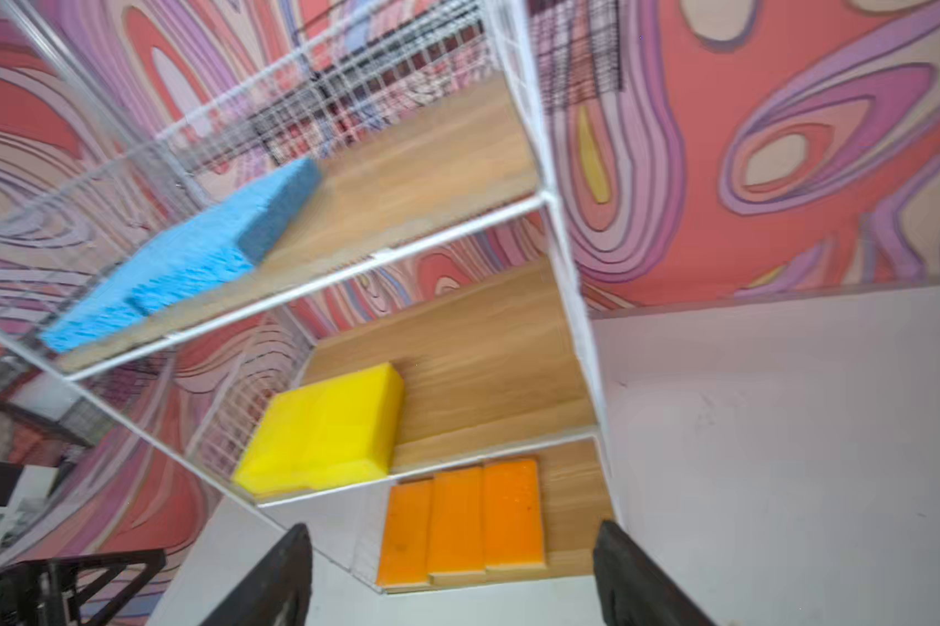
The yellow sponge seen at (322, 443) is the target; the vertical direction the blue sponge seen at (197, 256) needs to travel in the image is down.
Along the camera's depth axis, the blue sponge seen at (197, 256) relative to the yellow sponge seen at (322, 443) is closer.
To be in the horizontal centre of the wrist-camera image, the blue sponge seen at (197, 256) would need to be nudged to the right.
